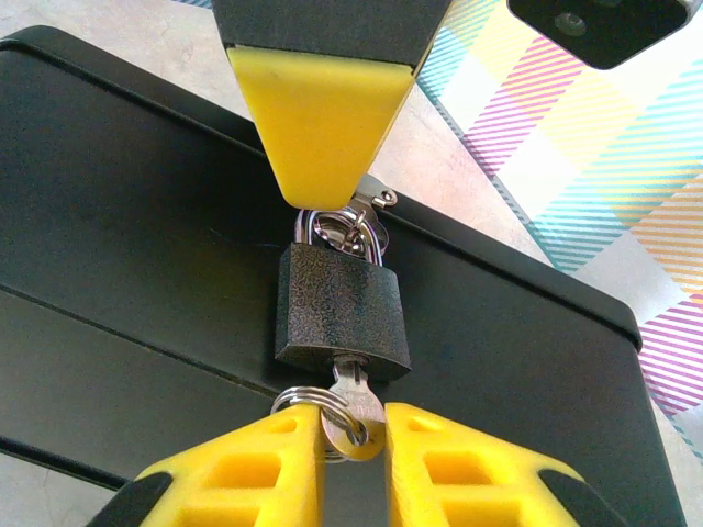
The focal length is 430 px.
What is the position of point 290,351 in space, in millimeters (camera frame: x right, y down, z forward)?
(-12, 19, 93)

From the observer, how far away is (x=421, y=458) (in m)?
0.068

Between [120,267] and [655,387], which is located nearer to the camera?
[120,267]

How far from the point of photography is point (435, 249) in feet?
0.467

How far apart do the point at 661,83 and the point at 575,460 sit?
18.43 inches

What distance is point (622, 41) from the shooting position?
130 millimetres

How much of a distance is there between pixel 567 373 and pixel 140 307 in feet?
0.403

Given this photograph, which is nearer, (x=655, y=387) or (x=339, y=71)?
(x=339, y=71)

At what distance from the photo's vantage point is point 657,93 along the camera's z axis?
43.3 cm

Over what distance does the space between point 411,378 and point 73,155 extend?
0.106 metres

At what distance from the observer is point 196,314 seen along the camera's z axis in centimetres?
10.0

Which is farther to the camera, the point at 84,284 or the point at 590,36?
the point at 590,36

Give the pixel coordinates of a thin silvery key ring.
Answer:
(294, 397)

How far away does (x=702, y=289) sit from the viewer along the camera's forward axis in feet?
1.334

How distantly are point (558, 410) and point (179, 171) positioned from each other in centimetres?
12.8

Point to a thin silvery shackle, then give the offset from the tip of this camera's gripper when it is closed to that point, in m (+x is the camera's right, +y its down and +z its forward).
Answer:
[377,251], offset (0.007, -0.039, 0.032)

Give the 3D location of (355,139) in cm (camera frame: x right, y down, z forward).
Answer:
(0.2, -2.6, 8.8)

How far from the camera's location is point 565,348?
0.139m

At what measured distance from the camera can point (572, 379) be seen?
0.434 ft

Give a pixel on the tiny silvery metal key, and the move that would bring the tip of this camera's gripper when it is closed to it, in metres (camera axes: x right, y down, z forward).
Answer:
[352, 417], offset (0.000, -0.003, -0.003)
